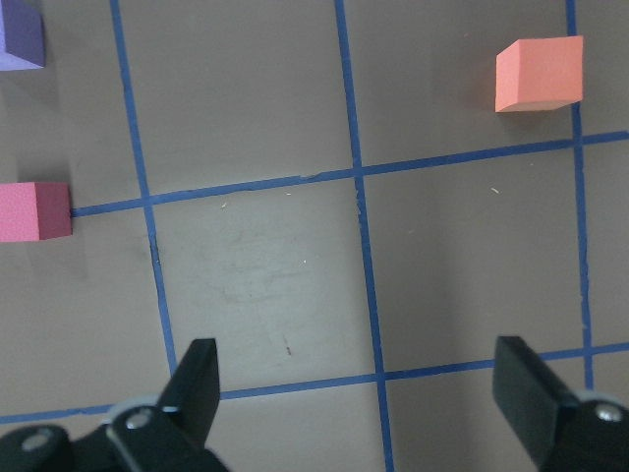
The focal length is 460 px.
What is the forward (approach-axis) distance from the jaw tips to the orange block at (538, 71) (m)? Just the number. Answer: 0.308
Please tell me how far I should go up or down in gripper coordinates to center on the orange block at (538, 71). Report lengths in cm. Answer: 13.2 up
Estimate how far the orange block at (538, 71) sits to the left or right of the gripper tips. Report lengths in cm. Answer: 18.4 to the right
